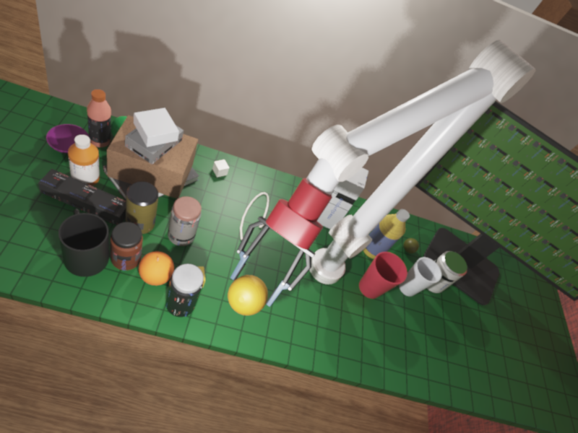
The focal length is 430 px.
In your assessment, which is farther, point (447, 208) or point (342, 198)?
point (447, 208)

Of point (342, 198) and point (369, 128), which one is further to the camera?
point (342, 198)

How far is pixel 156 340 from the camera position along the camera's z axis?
5.340 ft

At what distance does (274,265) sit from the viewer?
1.079 m

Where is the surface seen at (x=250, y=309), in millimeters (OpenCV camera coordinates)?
(-70, 169, 792)

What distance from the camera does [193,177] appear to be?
3.719 feet

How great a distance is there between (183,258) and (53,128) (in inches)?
18.37

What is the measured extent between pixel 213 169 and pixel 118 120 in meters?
0.269

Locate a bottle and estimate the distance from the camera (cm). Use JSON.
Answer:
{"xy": [84, 161], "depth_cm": 97.1}

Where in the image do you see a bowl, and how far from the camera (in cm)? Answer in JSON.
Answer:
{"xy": [63, 136], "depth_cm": 109.8}

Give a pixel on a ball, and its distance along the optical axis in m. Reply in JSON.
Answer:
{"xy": [411, 245], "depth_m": 1.213}

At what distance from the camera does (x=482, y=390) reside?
1.061 meters

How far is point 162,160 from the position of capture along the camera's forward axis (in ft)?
3.315

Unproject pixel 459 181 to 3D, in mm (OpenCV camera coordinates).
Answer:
(440, -90, 1120)

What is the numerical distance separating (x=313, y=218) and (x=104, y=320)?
1.593 feet

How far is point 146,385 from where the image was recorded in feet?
5.016

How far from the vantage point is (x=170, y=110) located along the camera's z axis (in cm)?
160.8

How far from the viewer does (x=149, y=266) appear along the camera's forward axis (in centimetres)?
90.9

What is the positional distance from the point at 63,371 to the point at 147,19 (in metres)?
1.188

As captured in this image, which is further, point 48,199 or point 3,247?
point 48,199
